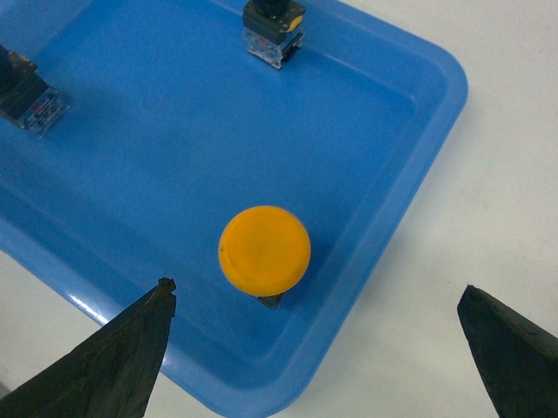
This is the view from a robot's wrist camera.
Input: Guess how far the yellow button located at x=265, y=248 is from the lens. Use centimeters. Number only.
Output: 14.6
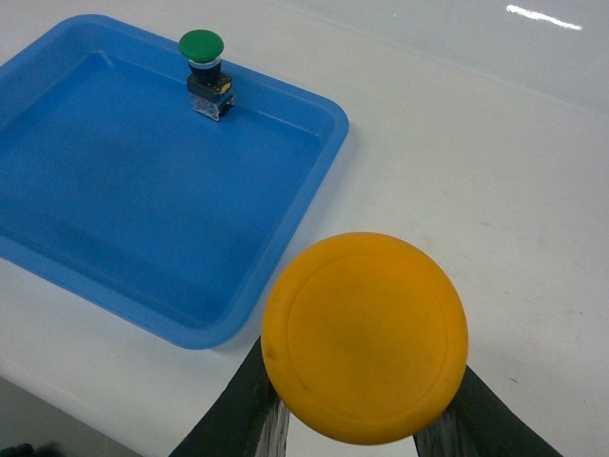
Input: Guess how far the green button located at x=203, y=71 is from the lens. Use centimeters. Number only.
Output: 33.8
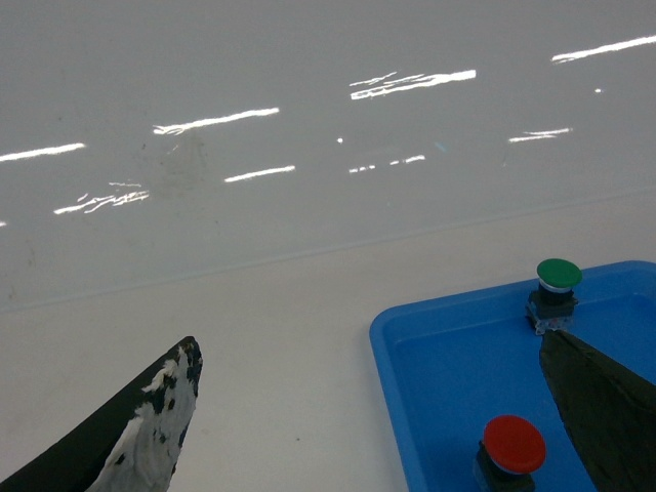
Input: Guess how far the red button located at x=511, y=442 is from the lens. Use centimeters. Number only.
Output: 27.0
